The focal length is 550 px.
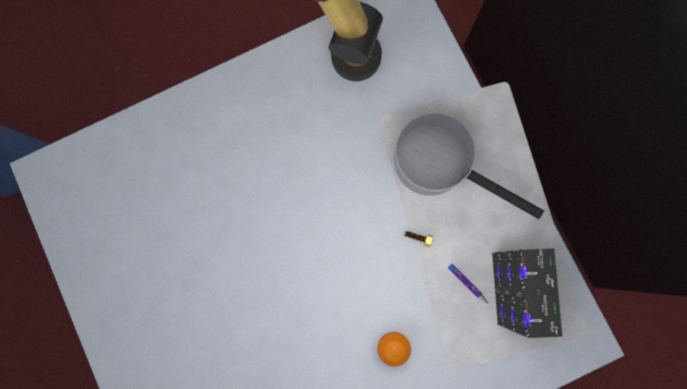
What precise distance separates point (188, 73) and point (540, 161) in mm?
1343

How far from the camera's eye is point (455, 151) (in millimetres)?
1247

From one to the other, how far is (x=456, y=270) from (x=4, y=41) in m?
1.993

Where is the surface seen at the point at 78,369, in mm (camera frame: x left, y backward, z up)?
(955, -1983, -631)

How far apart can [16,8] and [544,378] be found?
228.4 centimetres

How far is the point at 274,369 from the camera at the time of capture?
1204mm

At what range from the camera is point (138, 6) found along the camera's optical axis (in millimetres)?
2153

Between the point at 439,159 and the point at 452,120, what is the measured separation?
105 millimetres

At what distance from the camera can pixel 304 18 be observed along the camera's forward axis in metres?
2.125

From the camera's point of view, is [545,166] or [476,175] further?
[545,166]

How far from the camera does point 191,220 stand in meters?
1.253

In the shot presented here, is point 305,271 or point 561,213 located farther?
point 561,213

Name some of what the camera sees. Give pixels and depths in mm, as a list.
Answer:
- marker [467,283]: 1199 mm
- box [527,292]: 988 mm
- pot [444,159]: 1246 mm
- bolt [420,237]: 1210 mm

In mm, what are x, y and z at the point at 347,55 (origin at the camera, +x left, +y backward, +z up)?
(-9, -1154, 292)

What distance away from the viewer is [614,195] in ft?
4.969

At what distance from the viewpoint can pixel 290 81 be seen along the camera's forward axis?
50.66 inches

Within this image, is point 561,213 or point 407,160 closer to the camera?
point 407,160

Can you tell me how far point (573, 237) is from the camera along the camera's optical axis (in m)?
1.926
